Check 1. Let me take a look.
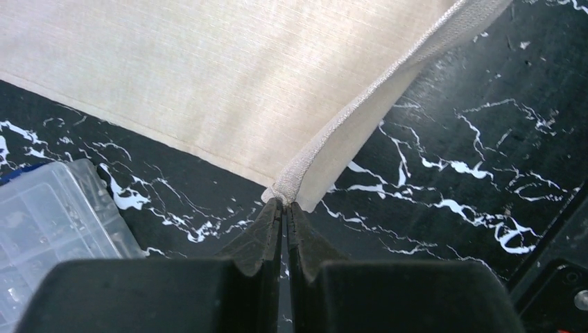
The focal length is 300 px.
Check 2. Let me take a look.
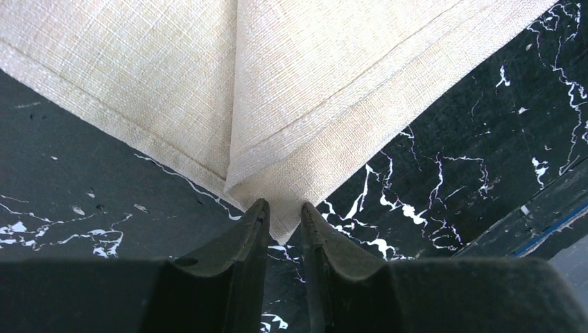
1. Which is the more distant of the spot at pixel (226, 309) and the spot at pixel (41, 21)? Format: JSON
{"answer": "spot at pixel (41, 21)"}
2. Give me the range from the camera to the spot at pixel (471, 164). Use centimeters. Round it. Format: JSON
{"answer_cm": 21}
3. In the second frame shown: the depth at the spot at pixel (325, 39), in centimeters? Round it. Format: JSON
{"answer_cm": 12}
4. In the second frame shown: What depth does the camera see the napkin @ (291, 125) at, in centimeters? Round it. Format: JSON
{"answer_cm": 13}
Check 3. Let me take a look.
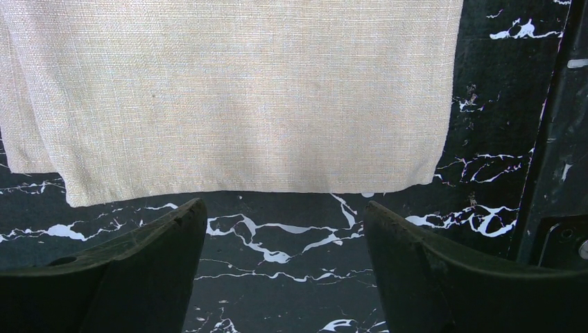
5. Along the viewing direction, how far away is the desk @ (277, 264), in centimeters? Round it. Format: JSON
{"answer_cm": 24}
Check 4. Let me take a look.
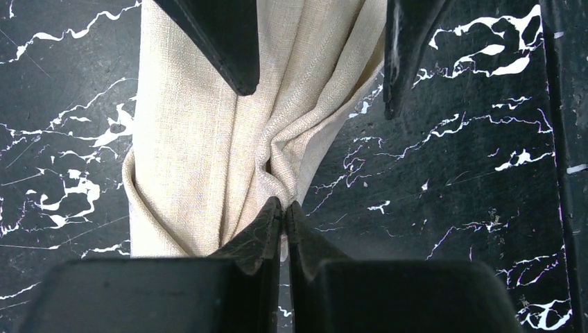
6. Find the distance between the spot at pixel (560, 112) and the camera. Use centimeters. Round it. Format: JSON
{"answer_cm": 21}
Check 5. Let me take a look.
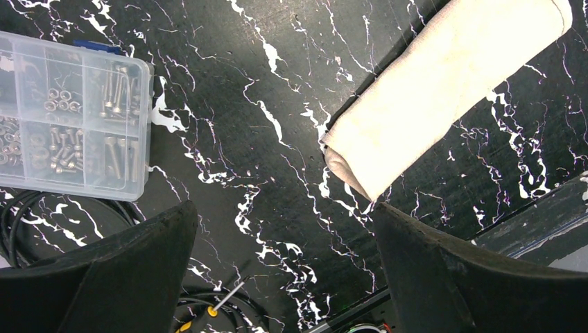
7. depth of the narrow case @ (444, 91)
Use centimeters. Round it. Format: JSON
{"answer_cm": 30}
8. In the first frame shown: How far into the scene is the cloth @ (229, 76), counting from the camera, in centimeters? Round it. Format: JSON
{"answer_cm": 25}
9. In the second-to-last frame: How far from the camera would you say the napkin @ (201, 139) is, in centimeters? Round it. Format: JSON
{"answer_cm": 18}
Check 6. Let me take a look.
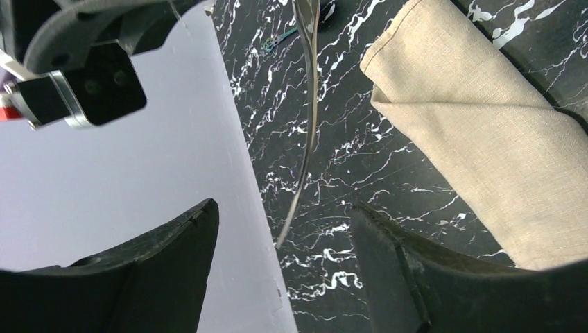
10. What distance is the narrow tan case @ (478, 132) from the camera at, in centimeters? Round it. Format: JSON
{"answer_cm": 25}
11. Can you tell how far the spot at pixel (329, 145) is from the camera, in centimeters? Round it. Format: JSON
{"answer_cm": 46}
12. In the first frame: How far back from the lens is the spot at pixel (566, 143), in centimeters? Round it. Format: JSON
{"answer_cm": 23}
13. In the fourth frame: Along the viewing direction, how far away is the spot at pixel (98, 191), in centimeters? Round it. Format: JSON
{"answer_cm": 19}
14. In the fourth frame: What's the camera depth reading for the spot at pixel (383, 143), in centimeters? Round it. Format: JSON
{"answer_cm": 20}
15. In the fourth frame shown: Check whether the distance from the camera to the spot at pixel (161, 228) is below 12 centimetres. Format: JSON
{"answer": false}
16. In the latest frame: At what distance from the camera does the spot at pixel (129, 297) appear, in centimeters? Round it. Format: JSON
{"answer_cm": 6}
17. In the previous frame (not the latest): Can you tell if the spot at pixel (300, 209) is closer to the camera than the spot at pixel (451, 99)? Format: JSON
{"answer": false}
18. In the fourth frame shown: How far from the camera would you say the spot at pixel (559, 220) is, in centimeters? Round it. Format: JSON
{"answer_cm": 22}
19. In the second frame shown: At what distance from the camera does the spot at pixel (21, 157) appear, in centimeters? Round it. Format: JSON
{"answer_cm": 13}
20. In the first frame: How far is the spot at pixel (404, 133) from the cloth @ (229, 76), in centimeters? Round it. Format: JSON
{"answer_cm": 15}
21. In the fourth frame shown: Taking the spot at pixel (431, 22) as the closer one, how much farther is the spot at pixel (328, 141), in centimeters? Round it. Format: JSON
{"answer_cm": 10}
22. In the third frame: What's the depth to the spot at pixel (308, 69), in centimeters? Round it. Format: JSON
{"answer_cm": 18}
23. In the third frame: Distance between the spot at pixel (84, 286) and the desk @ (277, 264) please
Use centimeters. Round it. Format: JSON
{"answer_cm": 19}
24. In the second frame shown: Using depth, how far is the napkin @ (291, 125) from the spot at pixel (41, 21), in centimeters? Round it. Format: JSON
{"answer_cm": 9}
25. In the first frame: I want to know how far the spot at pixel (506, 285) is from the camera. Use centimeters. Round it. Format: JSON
{"answer_cm": 27}
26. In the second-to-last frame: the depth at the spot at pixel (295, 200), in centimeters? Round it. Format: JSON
{"answer_cm": 36}
